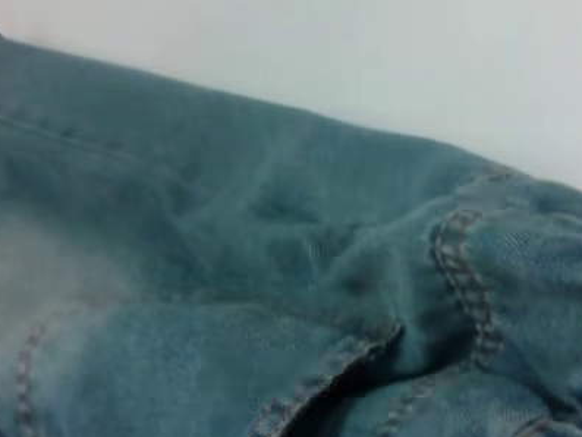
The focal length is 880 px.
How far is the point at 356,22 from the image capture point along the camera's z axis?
1.362 feet

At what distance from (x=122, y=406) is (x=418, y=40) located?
0.669 ft

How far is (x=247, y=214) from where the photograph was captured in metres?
0.366

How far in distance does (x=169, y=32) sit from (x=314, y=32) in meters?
0.089

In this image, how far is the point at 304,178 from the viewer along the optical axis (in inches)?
14.34

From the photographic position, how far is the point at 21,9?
21.50 inches

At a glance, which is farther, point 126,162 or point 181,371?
point 126,162

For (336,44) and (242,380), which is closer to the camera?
(242,380)

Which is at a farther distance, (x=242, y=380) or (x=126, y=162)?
(x=126, y=162)

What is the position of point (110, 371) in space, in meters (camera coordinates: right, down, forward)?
(-0.062, 0.053, 0.308)

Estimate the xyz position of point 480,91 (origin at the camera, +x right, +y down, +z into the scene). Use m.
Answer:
(0.077, -0.052, 0.362)

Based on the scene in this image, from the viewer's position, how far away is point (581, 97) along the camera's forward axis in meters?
0.341

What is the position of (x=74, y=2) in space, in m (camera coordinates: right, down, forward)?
(-0.126, -0.126, 0.525)

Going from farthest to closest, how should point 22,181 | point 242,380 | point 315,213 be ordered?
point 22,181
point 315,213
point 242,380

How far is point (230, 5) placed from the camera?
46.1 centimetres

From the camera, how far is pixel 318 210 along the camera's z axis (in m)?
0.354

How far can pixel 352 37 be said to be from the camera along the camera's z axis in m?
0.411

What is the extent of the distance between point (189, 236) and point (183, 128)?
0.058 m

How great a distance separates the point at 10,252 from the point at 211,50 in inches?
5.46

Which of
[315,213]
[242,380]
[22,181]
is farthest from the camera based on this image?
[22,181]

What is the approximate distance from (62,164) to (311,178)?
13.1 centimetres

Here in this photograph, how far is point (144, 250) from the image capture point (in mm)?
384

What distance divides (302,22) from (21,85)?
0.489 ft
